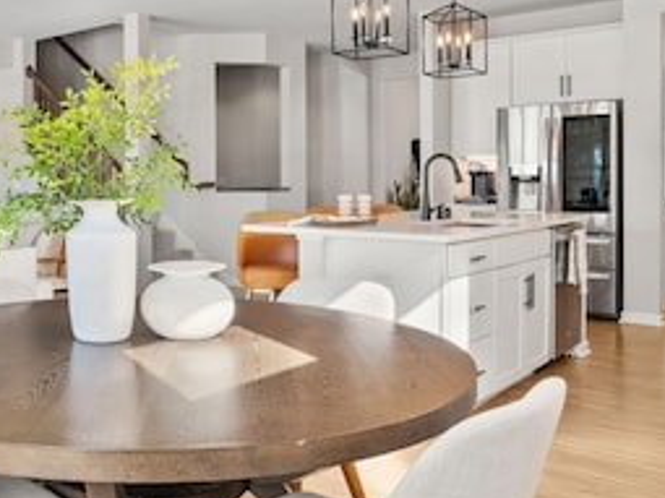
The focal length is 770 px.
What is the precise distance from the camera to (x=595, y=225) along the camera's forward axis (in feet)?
21.1

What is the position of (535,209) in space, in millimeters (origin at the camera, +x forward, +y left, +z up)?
(6635, -1500, 339)

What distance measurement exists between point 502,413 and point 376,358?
1.88 feet

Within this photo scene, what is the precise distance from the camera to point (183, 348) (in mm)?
1705

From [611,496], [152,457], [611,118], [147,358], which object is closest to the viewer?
[152,457]

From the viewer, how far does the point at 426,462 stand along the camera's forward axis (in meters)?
1.11

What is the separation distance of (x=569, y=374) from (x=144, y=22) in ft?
14.3

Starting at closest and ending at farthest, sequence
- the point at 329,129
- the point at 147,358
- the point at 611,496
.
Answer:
the point at 147,358, the point at 611,496, the point at 329,129

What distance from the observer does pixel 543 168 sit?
261 inches

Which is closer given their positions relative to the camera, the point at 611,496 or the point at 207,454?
the point at 207,454

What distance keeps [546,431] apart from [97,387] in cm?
72

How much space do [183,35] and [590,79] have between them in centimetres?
355

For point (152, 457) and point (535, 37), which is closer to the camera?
point (152, 457)

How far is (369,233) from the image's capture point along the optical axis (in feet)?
12.1

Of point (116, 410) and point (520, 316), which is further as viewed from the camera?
point (520, 316)

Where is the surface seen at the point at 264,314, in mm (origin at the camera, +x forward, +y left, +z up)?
(2147, 195, -173)

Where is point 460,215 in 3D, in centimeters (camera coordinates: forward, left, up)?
(508, -73, 23)

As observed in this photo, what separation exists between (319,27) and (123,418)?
688 centimetres

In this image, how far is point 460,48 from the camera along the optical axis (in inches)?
190

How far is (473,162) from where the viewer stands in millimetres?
7276

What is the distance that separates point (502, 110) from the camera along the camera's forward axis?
6.87 meters

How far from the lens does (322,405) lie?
135 centimetres

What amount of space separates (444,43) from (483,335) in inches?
74.9
